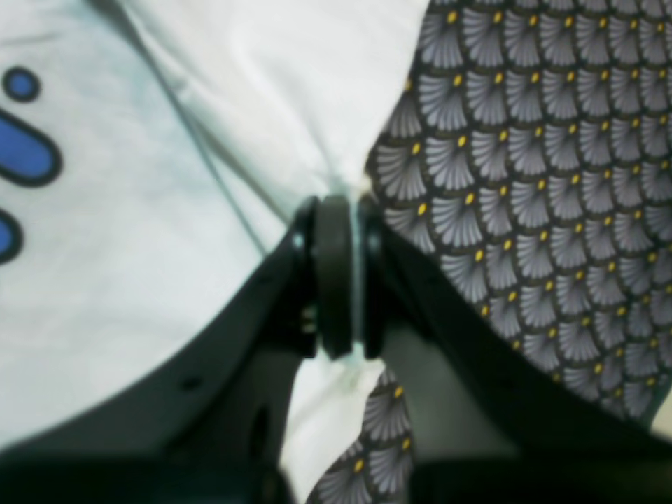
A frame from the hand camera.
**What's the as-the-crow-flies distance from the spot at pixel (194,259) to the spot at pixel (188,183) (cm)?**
2.9

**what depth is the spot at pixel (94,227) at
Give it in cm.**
14.0

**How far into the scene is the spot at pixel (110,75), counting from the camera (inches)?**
5.4

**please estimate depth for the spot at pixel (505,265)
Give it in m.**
0.203

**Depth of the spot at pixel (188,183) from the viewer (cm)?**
14.5

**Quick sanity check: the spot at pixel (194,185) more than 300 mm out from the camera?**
no

